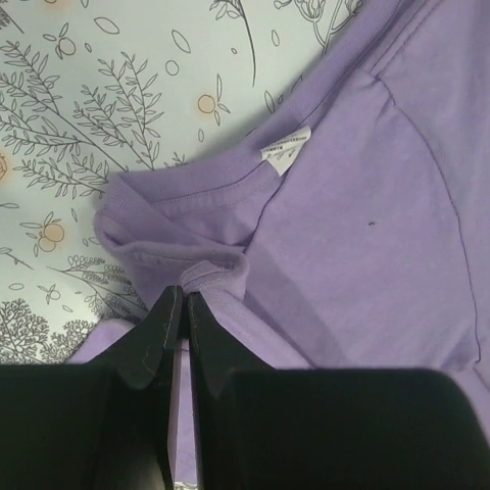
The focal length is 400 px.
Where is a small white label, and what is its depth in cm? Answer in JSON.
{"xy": [281, 153], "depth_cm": 18.6}
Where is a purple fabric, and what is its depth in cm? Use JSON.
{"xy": [374, 255], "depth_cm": 23.4}
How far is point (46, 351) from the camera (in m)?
0.23
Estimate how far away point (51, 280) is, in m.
0.21
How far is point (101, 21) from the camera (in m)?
0.17
